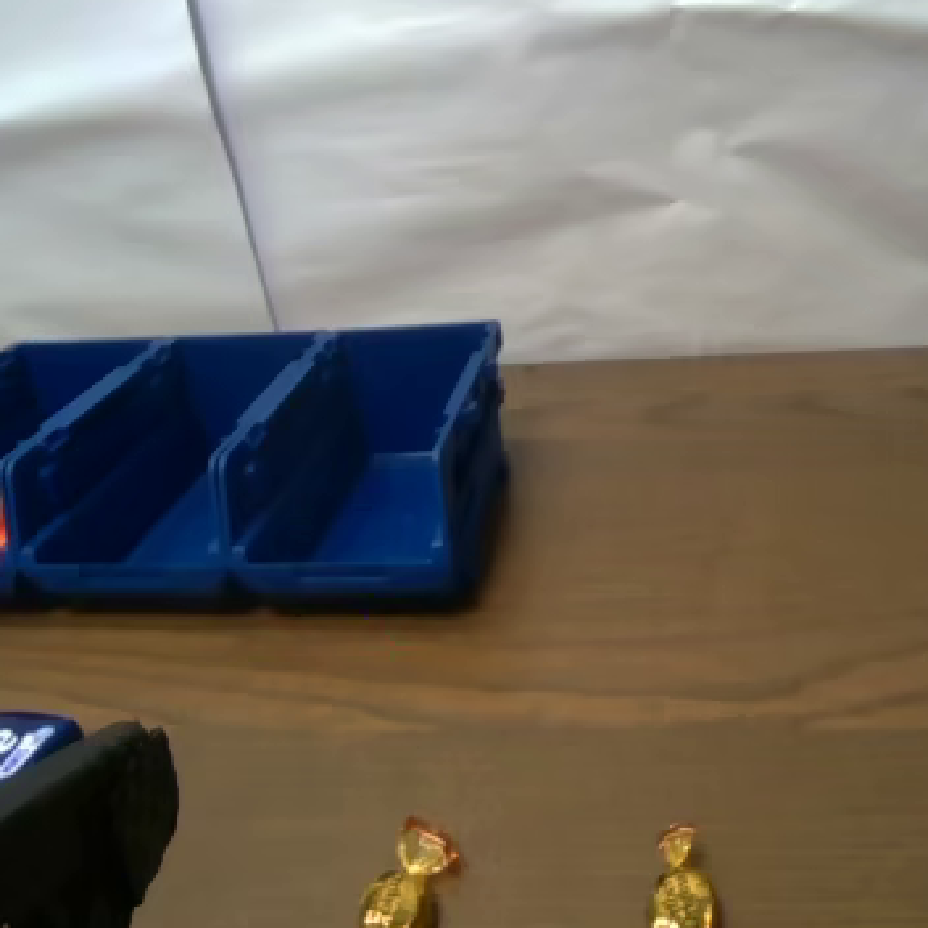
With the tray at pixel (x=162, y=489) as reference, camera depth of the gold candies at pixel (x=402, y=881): closer.
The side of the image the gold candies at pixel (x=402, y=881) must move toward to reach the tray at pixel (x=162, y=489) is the left.
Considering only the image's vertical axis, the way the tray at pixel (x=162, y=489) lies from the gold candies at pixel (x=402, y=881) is up.
